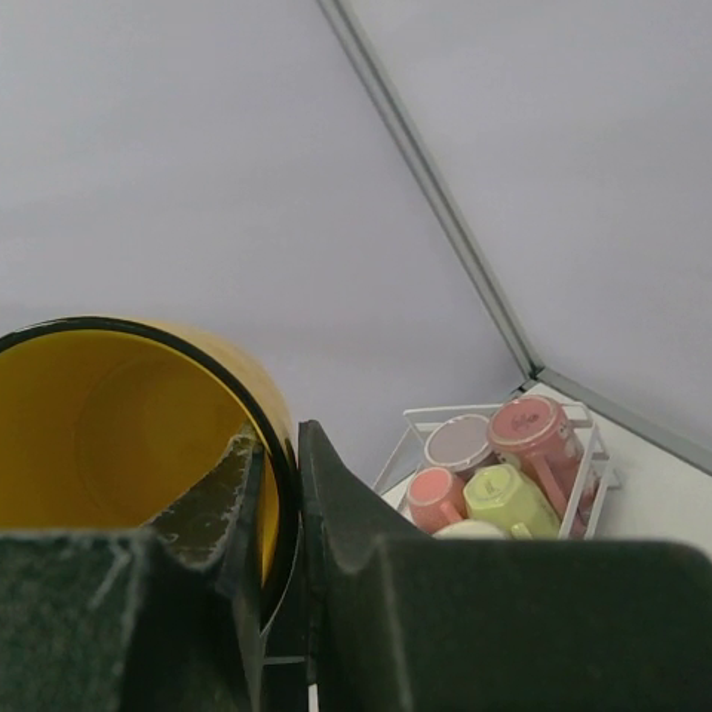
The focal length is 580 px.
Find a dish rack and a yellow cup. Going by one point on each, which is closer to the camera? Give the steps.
Dish rack: at (604, 475), depth ≈ 64.9 cm
Yellow cup: at (502, 497), depth ≈ 56.9 cm
Depths: 56.9 < 64.9
Answer: yellow cup
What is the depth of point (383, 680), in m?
0.032
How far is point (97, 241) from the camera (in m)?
0.787
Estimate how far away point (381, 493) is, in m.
0.936
